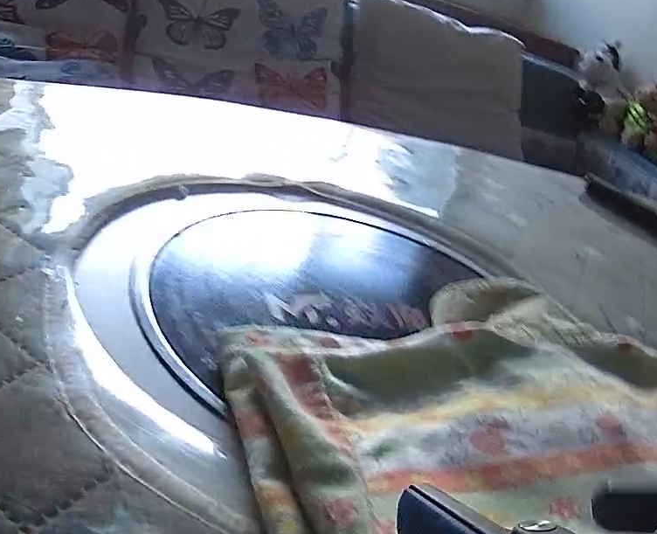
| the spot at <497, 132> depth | 2048mm. |
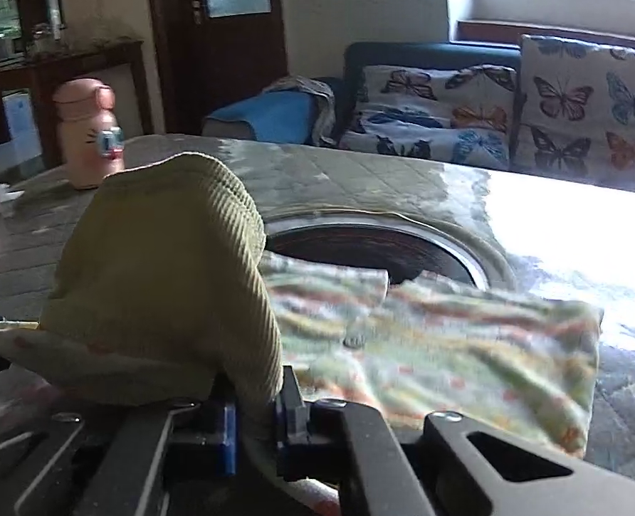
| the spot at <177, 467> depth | 86mm. |
